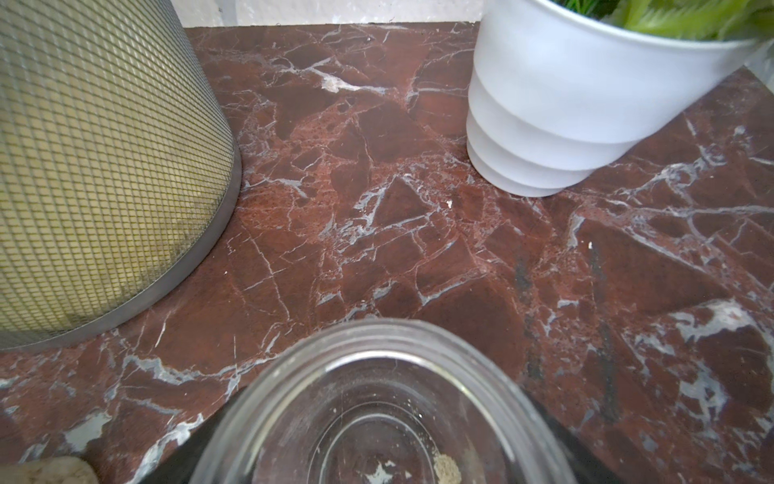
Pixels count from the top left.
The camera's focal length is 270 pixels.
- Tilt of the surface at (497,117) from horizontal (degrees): 80
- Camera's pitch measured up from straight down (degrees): 27
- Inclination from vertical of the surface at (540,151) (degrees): 9
